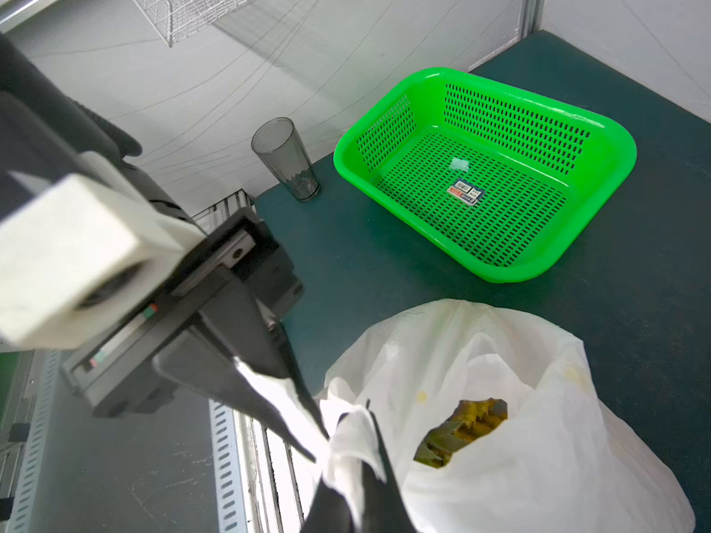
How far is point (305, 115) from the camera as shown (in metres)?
0.633

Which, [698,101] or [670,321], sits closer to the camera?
[670,321]

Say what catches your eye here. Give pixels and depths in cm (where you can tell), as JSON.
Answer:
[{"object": "bag", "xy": [515, 462]}, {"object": "yellow-green pineapple", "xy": [461, 434]}, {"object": "empty green basket", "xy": [485, 175], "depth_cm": 52.4}]

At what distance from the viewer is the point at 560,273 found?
0.419m

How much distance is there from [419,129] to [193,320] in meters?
0.602

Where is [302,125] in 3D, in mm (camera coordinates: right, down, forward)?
(-114, -288, 646)

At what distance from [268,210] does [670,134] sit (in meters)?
0.708

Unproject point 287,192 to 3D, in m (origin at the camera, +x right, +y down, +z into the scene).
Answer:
(-0.150, -0.154, 0.660)

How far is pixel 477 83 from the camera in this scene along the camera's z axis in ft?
1.632

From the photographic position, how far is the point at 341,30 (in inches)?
21.50

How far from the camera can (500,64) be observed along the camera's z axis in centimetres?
64.3

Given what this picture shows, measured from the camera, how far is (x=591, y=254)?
1.374 ft

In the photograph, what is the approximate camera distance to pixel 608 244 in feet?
1.371

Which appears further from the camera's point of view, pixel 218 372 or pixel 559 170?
pixel 559 170

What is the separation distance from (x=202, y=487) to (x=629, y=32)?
948 mm

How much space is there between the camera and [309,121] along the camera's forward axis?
64.7 centimetres

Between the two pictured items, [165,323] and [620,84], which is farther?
[620,84]

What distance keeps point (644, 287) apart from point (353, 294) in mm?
387
